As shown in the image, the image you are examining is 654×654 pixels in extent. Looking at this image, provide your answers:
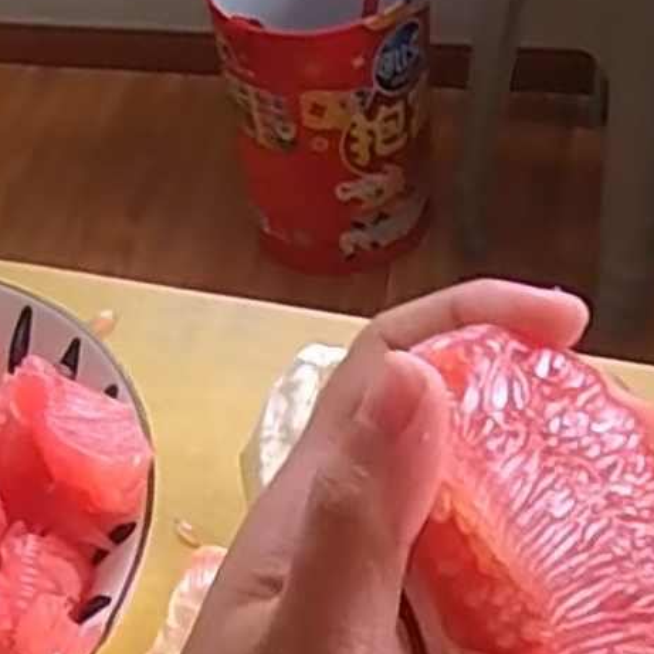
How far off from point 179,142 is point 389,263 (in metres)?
0.444

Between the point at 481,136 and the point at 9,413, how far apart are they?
1.063 meters

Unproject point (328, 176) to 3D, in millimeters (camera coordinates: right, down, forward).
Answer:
(2, -183, 1353)

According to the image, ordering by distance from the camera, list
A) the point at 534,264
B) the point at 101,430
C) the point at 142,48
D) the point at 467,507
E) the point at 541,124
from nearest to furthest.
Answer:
the point at 467,507 → the point at 101,430 → the point at 534,264 → the point at 541,124 → the point at 142,48

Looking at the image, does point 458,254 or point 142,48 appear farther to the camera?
point 142,48

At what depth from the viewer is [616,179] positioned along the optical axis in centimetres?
119.8

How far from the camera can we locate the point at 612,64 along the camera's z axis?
3.725 feet

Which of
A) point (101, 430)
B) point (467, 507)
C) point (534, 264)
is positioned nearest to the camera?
point (467, 507)

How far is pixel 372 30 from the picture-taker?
48.07 inches

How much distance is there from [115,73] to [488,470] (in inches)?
68.05

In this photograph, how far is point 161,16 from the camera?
1.743 meters

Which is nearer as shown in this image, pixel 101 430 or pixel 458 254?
pixel 101 430

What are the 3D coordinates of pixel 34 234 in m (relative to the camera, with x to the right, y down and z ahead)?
(-0.419, -0.131, 1.585)

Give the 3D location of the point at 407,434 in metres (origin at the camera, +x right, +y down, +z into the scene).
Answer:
(0.012, 0.016, 0.164)

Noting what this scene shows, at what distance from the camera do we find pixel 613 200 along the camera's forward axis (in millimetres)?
1215

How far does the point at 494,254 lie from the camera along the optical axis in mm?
1457

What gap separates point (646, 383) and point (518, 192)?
1.237 m

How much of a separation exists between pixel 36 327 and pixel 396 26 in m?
0.948

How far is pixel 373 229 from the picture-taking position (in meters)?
1.437

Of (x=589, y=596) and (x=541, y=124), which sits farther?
(x=541, y=124)

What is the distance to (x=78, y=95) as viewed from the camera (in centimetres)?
176.1

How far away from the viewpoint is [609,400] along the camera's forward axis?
0.193 meters

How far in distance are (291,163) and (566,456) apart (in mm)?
1197
